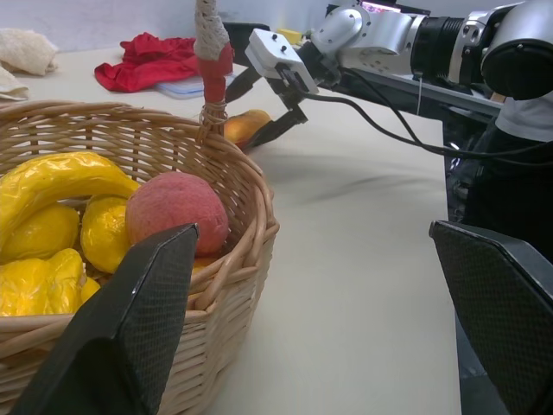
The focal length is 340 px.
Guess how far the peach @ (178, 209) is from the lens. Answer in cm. 18.9 cm
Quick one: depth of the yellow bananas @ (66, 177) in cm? 20.3 cm
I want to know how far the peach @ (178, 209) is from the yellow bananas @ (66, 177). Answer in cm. 7.5 cm
